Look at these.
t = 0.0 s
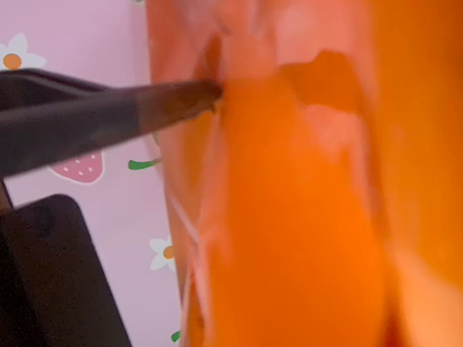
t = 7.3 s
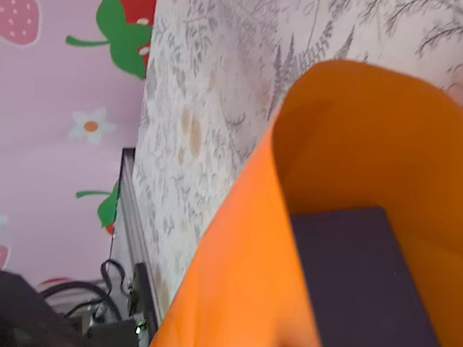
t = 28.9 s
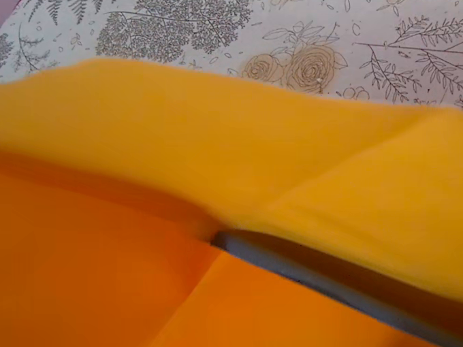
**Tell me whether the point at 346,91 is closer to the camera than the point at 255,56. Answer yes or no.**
yes

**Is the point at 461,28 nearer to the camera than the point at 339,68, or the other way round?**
the point at 461,28

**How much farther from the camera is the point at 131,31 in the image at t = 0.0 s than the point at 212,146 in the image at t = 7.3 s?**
275 millimeters

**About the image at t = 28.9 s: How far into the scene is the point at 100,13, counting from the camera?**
about 474 millimeters

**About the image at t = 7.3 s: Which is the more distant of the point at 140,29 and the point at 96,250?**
the point at 96,250

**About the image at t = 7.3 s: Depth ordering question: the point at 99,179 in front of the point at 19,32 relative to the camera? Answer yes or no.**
no

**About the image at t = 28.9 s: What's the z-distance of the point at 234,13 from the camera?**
about 379 millimeters

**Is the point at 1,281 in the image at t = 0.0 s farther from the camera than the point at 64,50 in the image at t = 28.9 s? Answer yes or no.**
no

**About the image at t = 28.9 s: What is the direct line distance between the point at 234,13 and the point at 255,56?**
about 52 millimeters

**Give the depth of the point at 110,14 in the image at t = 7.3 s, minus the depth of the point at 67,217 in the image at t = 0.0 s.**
565 millimeters

